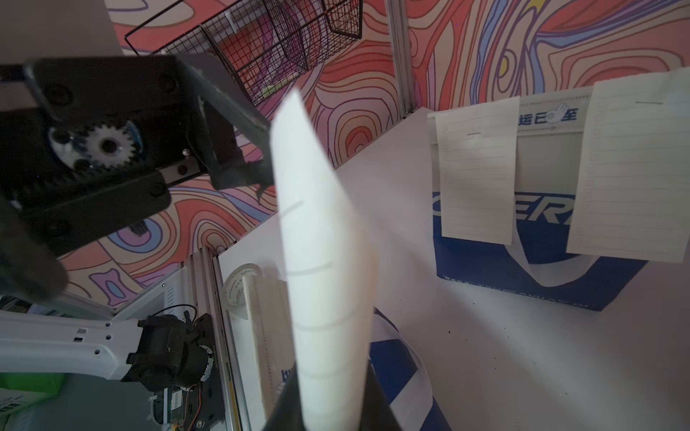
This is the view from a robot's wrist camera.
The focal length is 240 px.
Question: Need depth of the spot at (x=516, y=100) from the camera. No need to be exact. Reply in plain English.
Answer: Roughly 9 inches from the viewpoint.

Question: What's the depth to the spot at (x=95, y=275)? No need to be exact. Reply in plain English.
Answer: 23 inches, roughly.

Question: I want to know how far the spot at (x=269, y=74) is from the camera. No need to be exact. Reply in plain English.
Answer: Somewhere near 21 inches.

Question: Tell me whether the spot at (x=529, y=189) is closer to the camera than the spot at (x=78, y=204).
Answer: No

